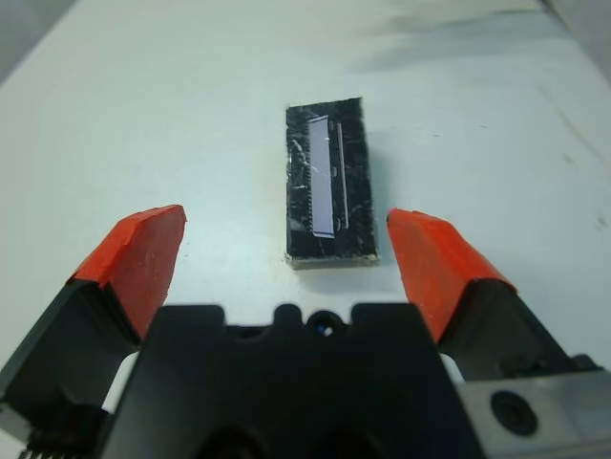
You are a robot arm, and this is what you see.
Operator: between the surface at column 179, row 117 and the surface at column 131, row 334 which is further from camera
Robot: the surface at column 179, row 117
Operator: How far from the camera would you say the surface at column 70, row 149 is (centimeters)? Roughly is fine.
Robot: about 31 centimeters
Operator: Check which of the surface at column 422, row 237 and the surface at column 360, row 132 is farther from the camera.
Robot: the surface at column 360, row 132
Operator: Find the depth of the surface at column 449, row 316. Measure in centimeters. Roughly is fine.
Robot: about 8 centimeters
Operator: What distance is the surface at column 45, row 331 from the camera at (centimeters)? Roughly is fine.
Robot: about 6 centimeters
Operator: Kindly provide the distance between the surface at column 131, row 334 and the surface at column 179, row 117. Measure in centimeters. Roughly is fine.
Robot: about 28 centimeters
